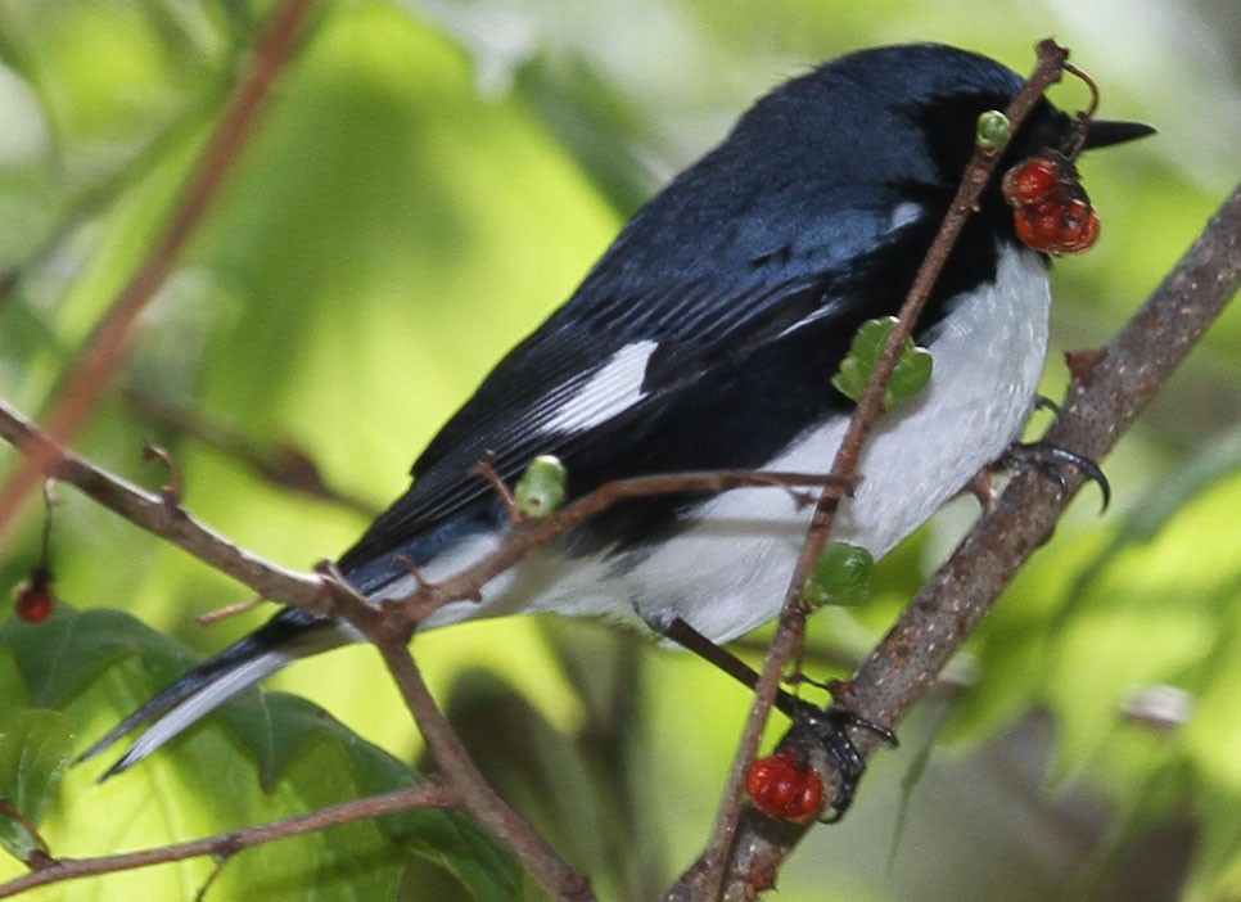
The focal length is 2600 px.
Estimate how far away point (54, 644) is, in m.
0.19
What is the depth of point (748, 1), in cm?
31.8
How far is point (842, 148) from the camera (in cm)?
26.9
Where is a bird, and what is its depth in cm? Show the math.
Pixel: (722, 375)
Endpoints: (105, 776), (1108, 121)
Size in pixels = √((1108 - 105)² + (776 - 121)²) = 1198 px
Physical size ≈ 11.5 cm
Distance from the camera = focal length · physical size / size in pixels = 2600 · 11.5 / 1198 = 25.0 cm
